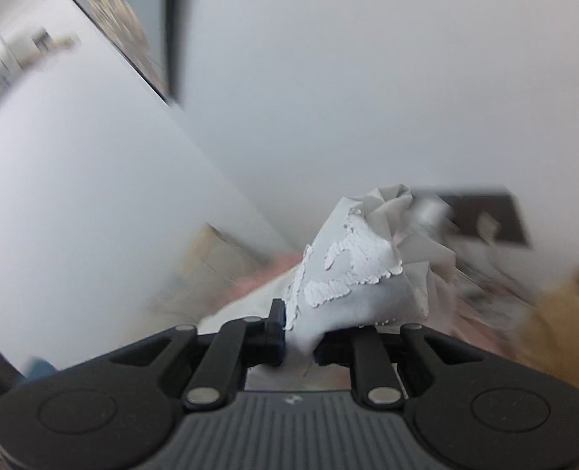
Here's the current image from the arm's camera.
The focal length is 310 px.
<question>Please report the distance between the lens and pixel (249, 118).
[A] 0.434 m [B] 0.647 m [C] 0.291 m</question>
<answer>B</answer>
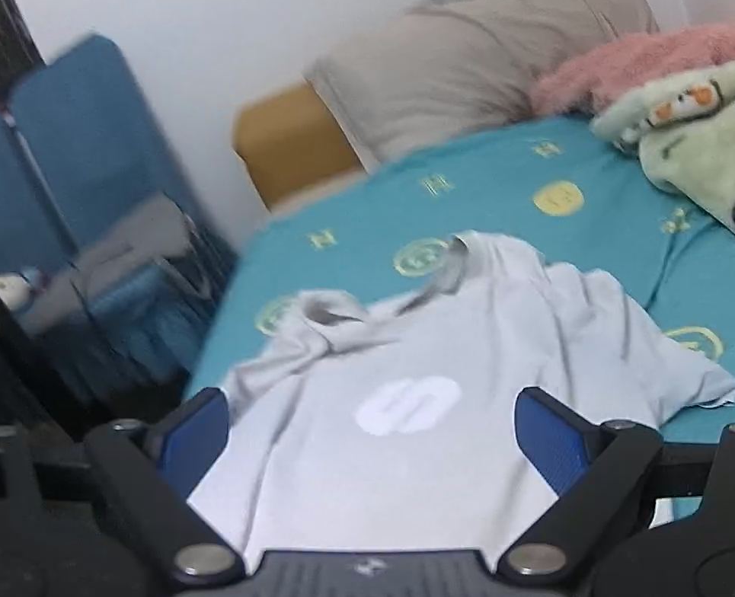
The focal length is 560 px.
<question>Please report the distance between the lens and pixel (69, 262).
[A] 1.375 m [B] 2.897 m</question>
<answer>A</answer>
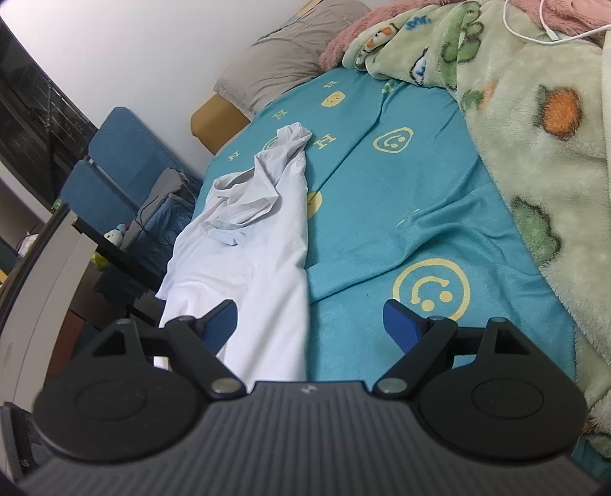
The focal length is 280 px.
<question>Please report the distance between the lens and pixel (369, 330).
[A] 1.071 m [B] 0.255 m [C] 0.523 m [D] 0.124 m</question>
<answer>B</answer>
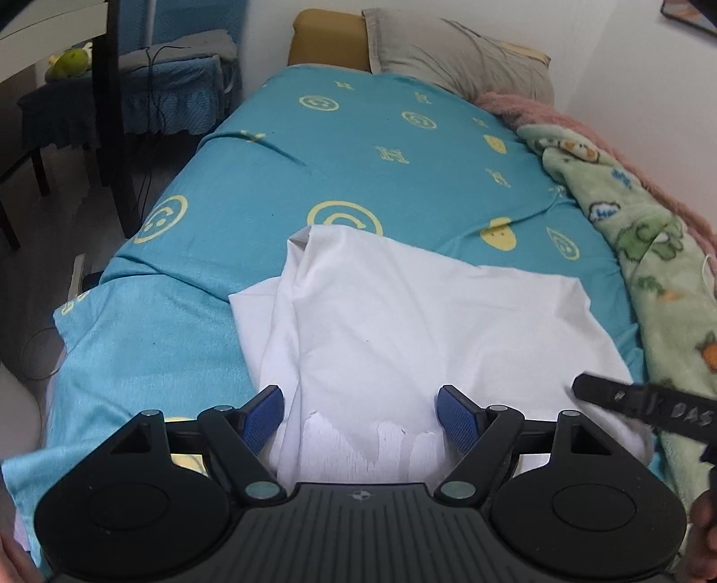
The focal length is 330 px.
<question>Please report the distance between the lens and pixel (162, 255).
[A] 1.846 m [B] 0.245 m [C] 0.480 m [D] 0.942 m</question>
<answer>B</answer>
